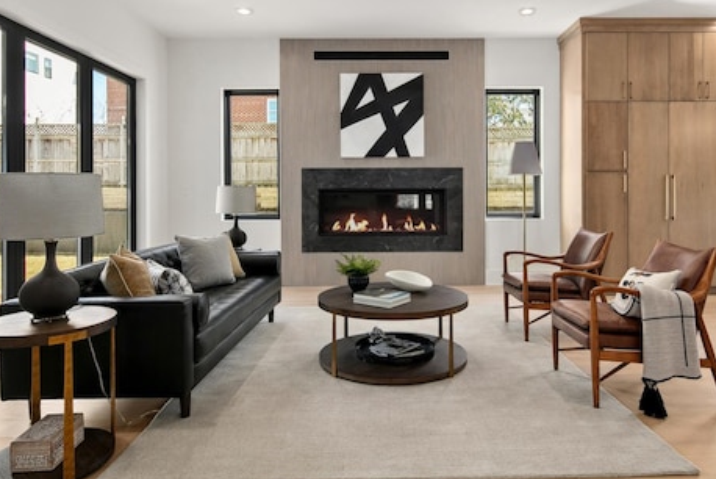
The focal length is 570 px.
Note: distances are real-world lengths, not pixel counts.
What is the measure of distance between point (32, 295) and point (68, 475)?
664 mm

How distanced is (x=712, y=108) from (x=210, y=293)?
5.30 m

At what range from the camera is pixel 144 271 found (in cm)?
297

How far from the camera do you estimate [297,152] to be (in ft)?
21.7

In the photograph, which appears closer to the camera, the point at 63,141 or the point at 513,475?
the point at 513,475

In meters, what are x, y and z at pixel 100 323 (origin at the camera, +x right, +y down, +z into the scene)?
(-0.98, 0.32, 2.25)

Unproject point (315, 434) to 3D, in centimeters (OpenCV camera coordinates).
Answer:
(-18, 85, 251)

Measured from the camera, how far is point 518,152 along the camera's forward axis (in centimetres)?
567

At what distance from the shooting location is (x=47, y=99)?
4567 millimetres

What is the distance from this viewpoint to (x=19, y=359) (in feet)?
8.55

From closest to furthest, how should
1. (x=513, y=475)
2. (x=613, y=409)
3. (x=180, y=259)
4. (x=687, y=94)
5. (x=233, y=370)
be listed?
(x=513, y=475)
(x=613, y=409)
(x=233, y=370)
(x=180, y=259)
(x=687, y=94)

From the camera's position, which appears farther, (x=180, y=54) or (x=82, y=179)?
(x=180, y=54)

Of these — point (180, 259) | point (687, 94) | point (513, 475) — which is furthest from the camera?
point (687, 94)

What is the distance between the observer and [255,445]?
241cm

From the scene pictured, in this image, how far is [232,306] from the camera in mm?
3437

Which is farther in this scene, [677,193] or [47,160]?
[677,193]

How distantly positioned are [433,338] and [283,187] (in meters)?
3.43

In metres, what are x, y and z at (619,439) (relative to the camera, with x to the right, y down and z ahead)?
(1.11, 0.85, 2.37)

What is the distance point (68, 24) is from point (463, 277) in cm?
452

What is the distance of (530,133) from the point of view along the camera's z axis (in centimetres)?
671

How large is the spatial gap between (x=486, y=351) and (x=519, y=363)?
32cm

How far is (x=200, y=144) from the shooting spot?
6.78 m

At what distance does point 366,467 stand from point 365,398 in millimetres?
757
